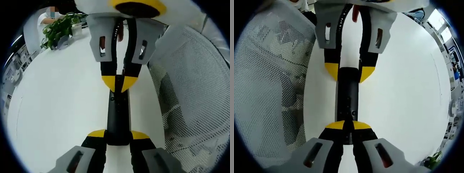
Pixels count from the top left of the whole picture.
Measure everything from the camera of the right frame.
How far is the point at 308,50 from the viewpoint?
18.3 centimetres

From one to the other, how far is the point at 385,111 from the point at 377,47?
0.403 ft

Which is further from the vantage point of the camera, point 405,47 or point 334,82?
point 405,47

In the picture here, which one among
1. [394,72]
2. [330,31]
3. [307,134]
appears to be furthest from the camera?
[394,72]

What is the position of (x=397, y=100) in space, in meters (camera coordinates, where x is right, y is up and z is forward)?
(0.112, -0.031, 0.145)

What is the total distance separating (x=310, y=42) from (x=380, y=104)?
24.7cm

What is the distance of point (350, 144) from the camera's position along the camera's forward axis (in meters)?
0.119

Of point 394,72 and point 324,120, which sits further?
point 394,72

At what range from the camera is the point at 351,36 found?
0.172 meters

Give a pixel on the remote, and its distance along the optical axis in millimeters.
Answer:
[348, 93], 138 millimeters

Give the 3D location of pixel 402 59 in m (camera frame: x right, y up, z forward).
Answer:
(0.153, 0.077, 0.165)

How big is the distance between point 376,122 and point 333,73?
0.412ft

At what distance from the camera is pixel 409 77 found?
157mm

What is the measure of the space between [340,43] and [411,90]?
0.199 metres

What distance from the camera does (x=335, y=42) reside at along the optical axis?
0.264 feet

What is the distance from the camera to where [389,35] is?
70mm

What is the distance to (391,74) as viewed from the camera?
0.155 meters

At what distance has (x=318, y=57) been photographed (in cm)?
15.7
